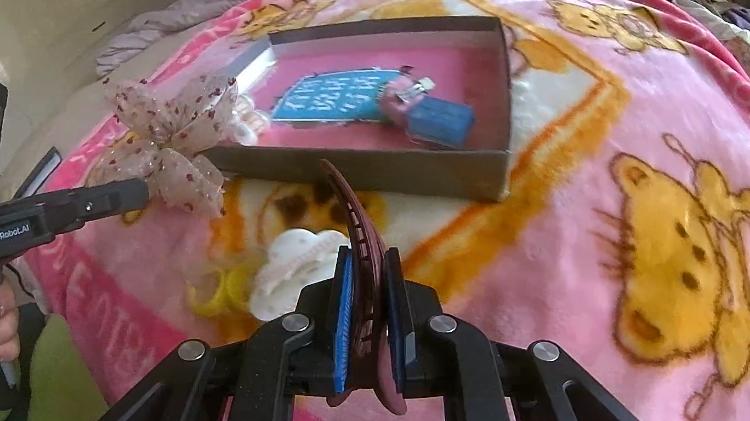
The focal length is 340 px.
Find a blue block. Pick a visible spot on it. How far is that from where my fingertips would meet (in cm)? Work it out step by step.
Where the fingertips would meet: pixel (370, 267), depth: about 12.9 cm
Blue block: pixel (442, 122), depth: about 22.4 cm
Forward = object depth - fingertip depth = 22.4 - 12.9 = 9.5 cm
Right of the fingertips: about 5.0 cm
Down from the fingertips: about -7.2 cm
Straight-line distance = sqrt(forward^2 + right^2 + down^2) = sqrt(9.5^2 + 5.0^2 + (-7.2)^2) = 12.9 cm
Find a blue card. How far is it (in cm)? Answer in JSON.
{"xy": [332, 95], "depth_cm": 32.3}
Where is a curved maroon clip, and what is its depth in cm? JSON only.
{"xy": [369, 345], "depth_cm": 9.5}
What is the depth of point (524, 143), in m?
0.227
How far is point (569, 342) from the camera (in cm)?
13.1
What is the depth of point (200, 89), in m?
0.174
